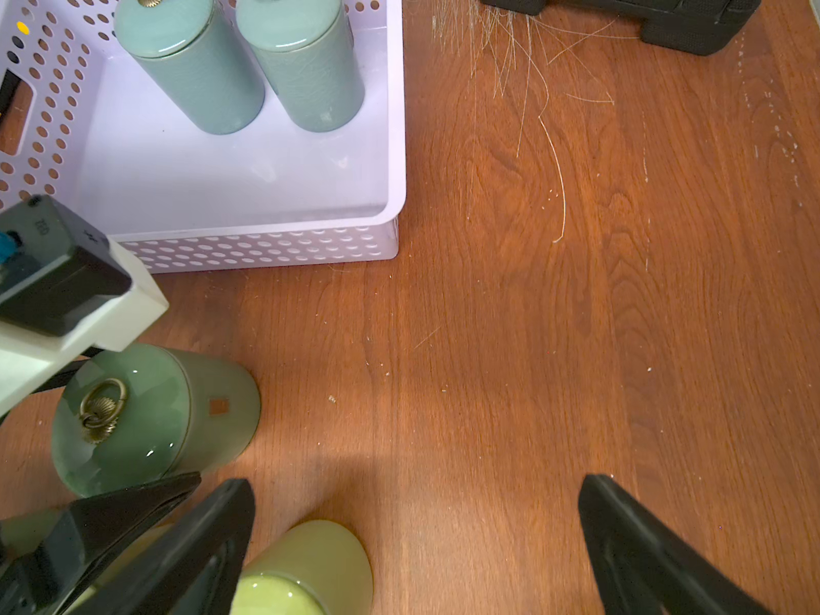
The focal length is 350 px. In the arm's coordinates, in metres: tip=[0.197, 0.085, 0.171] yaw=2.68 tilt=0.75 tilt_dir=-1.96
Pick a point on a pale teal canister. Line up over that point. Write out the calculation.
Pale teal canister: pixel (296, 33)
Going straight down, the gripper lands at: (436, 445)
Gap right in the picture ≈ -0.094 m
Gap up in the picture ≈ 0.259 m
Picture right, in the arm's axes = (cos(yaw), sin(yaw)) = (cos(2.68), sin(2.68)) = (-0.895, 0.445)
Picture up, in the arm's axes = (-sin(yaw), cos(yaw)) = (-0.445, -0.895)
Move = gap right × picture right + gap up × picture up = -0.094 × (-0.895, 0.445) + 0.259 × (-0.445, -0.895) = (-0.031, -0.274) m
Target = tip + move = (0.197, 0.085) + (-0.031, -0.274) = (0.166, -0.189) m
Length of the move = √((-0.031)² + (-0.274)²) = 0.276 m
Lined up to begin with (within 0.02 m)? 0.276 ≥ 0.02, so no
